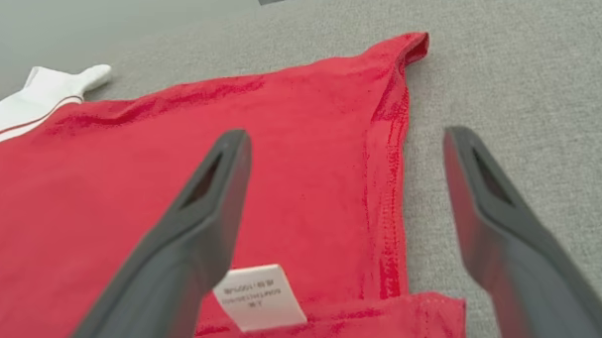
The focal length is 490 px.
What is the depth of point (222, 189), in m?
0.090
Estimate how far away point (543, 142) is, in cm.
23.1
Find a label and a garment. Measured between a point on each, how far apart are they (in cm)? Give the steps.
Label: pixel (261, 296), depth ~ 17.0 cm
Garment: pixel (142, 185), depth ~ 28.3 cm
Offset in the image plane ~ 8.7 cm
Depth offset = 28.3 - 17.0 = 11.3 cm
Total distance = sqrt(offset in the image plane**2 + depth offset**2) = sqrt(8.7**2 + 11.3**2) = 14.3 cm
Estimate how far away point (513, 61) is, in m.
0.283
